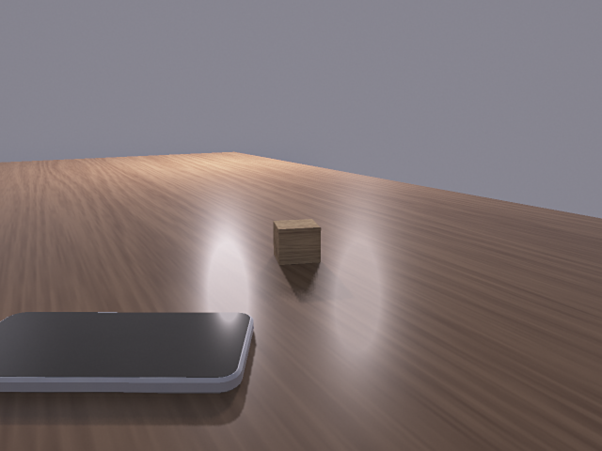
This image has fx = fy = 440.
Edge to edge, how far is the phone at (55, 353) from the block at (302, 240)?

110 mm

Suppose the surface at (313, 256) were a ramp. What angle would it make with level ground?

90 deg

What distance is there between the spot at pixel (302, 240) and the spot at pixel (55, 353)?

207 mm

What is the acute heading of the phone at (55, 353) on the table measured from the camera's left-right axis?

0 deg

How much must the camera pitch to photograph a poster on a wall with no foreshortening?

14 deg

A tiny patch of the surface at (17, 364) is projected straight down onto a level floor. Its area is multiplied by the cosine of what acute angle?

0 deg

